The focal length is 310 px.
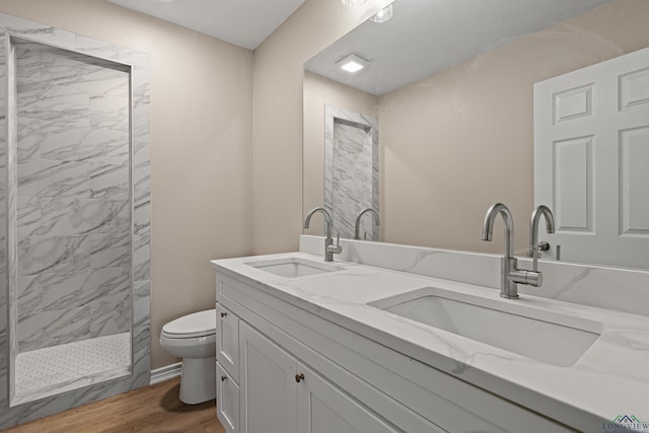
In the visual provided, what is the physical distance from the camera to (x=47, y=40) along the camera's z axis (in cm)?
179

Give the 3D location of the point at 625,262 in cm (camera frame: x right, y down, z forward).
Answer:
(80, 12, 83)

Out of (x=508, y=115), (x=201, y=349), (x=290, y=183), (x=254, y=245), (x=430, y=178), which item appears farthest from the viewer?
(x=254, y=245)

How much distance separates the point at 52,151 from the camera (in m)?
2.61

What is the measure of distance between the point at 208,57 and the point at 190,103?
404mm

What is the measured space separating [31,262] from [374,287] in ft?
9.64

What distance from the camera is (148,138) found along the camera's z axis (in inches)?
83.4

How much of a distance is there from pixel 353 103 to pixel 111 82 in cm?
243

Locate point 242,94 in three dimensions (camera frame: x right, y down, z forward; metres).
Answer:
(-0.67, -0.99, 2.56)

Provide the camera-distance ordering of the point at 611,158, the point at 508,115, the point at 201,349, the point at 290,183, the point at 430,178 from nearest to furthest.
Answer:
the point at 611,158 → the point at 508,115 → the point at 430,178 → the point at 201,349 → the point at 290,183

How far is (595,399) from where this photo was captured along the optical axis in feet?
1.40

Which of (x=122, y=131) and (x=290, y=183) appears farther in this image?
(x=122, y=131)

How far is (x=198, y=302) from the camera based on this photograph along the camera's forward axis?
235 centimetres

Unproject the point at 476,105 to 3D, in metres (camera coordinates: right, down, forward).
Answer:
(0.56, -0.41, 1.15)

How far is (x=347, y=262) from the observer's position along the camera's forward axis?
1.66 metres

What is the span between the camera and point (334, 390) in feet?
2.73

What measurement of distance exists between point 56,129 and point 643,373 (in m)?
3.61

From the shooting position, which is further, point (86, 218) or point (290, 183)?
point (86, 218)

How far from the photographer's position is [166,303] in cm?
221

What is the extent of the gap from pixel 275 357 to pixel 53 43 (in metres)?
2.15

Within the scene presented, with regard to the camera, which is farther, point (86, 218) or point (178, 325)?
point (86, 218)

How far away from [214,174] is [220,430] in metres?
1.66

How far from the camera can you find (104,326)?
284cm
